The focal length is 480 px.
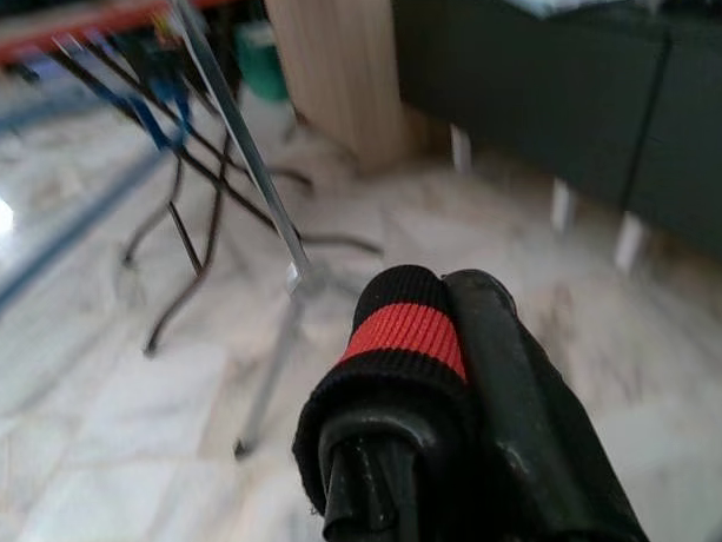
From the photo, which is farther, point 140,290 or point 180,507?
point 140,290

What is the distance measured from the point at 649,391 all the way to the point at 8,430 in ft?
4.087

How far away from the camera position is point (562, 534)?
0.071 meters

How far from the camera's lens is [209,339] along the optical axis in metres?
1.073

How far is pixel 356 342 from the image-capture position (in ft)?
0.234

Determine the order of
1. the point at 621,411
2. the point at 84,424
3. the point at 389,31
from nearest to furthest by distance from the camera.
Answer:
1. the point at 621,411
2. the point at 84,424
3. the point at 389,31

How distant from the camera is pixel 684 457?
75.1cm

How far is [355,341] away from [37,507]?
1.059 meters

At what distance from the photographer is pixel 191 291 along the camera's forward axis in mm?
1036

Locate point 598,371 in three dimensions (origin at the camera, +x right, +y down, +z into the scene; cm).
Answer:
(43.1, 18.3, 86.0)

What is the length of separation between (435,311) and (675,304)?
1.059 meters

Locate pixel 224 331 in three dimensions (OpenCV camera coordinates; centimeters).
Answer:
(-31.2, 13.8, 108.3)

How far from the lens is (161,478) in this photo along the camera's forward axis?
0.850m

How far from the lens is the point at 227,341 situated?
1.060m

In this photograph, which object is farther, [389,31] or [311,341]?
[389,31]

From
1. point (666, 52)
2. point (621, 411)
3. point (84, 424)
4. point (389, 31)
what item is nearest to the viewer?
point (666, 52)

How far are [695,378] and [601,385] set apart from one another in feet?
0.519

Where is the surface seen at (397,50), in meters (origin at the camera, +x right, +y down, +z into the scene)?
(0.098, -0.596, 1.266)

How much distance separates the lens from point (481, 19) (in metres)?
0.930

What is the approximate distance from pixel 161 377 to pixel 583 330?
0.873 metres

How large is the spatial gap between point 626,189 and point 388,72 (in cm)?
73.8

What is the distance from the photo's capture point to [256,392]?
947 mm
